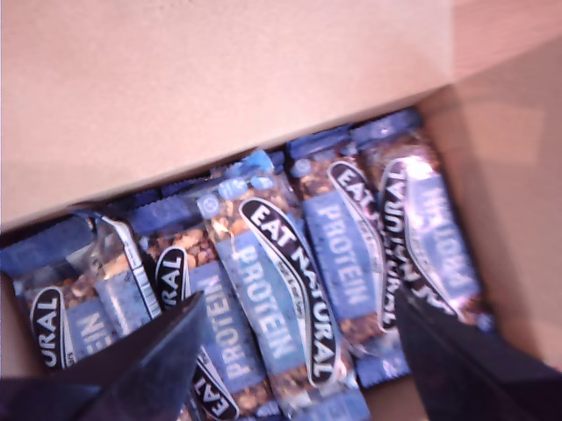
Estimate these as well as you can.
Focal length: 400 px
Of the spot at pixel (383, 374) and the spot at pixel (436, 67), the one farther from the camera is the spot at pixel (383, 374).
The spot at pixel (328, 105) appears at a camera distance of 169 millimetres.
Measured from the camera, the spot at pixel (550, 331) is 179 millimetres away.
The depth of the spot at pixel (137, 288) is 181 millimetres.
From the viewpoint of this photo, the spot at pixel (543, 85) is 154 millimetres away.
